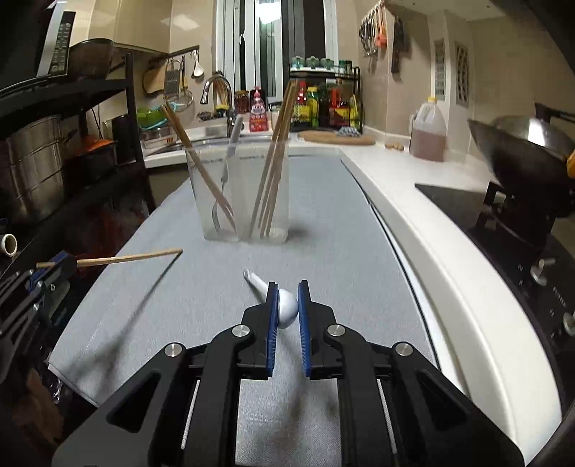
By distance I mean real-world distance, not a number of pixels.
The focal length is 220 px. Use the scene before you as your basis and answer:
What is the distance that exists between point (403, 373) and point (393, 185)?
424 millimetres

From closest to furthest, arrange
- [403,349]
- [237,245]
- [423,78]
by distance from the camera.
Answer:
[403,349] < [237,245] < [423,78]

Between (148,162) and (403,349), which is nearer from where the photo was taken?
(403,349)

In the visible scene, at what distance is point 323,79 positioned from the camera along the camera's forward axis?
1.04m

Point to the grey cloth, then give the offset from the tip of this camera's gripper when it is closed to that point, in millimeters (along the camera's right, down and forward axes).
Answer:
(323, 223), offset (64, -57, 255)

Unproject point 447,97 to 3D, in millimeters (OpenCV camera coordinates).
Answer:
(640, -546, 570)

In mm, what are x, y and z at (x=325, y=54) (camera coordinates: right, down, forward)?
(242, -1144, 1032)

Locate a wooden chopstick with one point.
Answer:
[129, 258]

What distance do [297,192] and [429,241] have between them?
1.072 feet

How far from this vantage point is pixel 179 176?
32.54 inches

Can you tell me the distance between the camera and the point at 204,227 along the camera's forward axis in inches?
13.57

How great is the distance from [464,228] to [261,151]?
0.32 metres

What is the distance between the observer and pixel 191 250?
0.33 meters

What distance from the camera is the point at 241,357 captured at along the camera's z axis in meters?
0.07

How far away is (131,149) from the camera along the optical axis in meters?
0.79

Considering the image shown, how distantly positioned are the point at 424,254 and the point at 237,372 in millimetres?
253

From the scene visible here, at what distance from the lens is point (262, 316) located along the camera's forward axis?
0.299 ft

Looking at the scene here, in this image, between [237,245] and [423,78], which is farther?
[423,78]

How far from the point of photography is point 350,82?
1020mm

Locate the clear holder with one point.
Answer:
[239,194]
